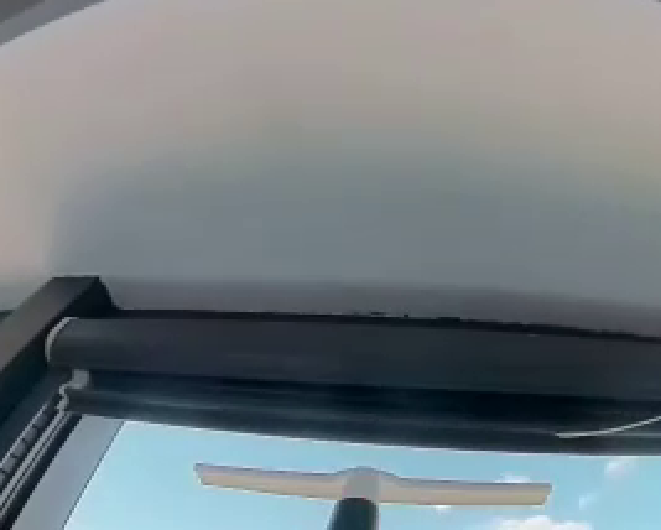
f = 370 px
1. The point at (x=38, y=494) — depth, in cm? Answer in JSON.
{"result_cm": 21.0}
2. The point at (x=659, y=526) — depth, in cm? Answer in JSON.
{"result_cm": 24.0}
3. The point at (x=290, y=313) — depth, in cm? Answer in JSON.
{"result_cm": 37.3}
